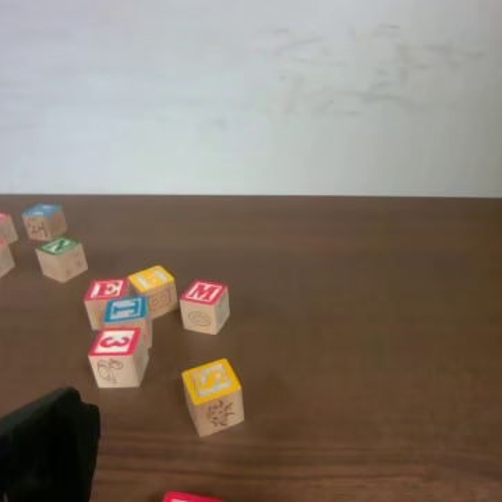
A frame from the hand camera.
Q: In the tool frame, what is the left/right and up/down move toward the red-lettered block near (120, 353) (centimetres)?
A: The in-plane displacement from the gripper axis to the red-lettered block near (120, 353) amounts to 13.0 cm to the left and 12.3 cm down.
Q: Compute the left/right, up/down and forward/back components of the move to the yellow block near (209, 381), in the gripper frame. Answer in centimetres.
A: In the end effector's own frame, reaching the yellow block near (209, 381) takes a move of 6.3 cm to the left, 12.5 cm down and 15.6 cm forward.
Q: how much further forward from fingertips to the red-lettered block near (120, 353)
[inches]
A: Around 7.1 in forward.
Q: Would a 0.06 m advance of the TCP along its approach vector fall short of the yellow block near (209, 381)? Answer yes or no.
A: yes
